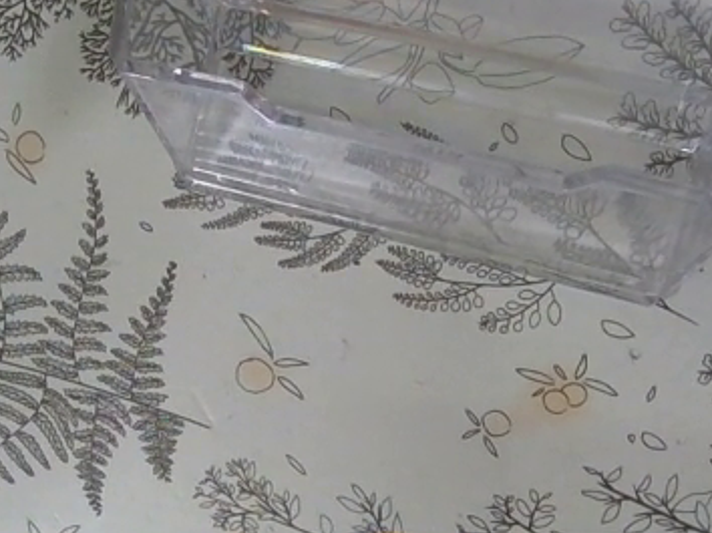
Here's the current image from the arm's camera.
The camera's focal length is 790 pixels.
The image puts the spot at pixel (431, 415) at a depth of 167 millimeters.
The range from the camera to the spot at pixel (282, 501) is 172 millimeters.
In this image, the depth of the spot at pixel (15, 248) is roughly 178 millimeters.
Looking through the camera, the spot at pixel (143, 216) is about 173 millimeters away.
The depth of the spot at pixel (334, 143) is 165 millimeters.
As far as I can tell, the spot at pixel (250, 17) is 167 millimeters from the camera.
